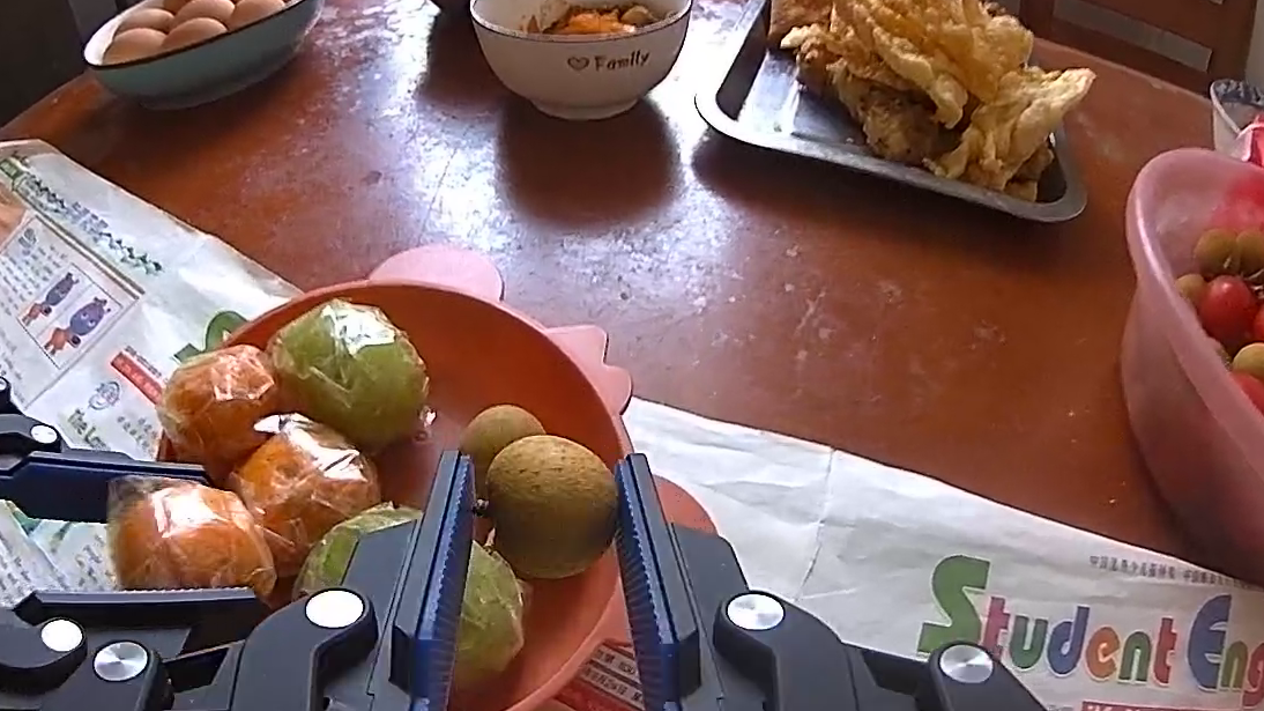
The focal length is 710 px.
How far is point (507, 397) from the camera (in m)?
0.222
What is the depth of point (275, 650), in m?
0.070
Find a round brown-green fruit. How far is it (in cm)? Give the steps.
Location: (552, 501)
Opposite edges: (490, 515), (616, 496)
Size in pixels = sqrt((616 - 490)^2 + (515 - 496)^2) = 127 px
Physical size ≈ 2.1 cm
Distance from the camera = focal length * physical size / size in pixels = 710 * 2.1 / 127 = 11.7 cm
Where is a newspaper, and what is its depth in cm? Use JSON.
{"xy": [103, 272], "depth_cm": 29.6}
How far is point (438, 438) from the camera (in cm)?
22.0
